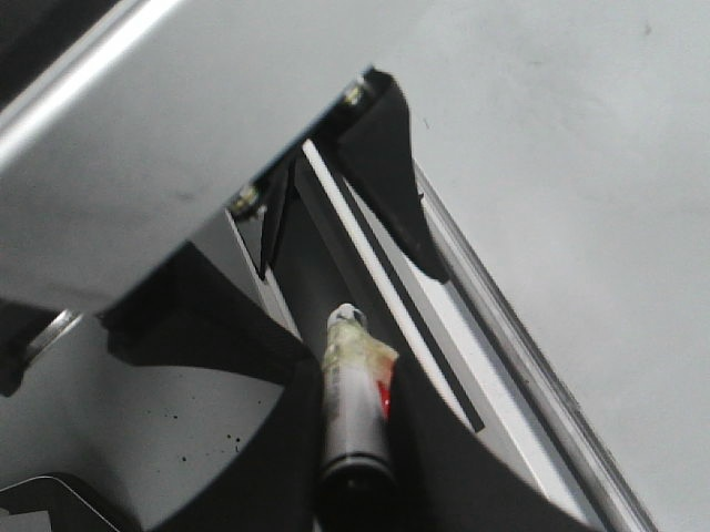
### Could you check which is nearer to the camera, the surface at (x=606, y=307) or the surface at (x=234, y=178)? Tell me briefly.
The surface at (x=234, y=178) is closest.

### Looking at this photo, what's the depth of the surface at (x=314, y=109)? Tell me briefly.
Maybe 2.7 inches.

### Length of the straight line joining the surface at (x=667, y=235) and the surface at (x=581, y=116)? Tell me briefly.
About 2.0 inches, straight-line.

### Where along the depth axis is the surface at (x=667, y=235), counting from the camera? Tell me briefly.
About 7.0 inches.

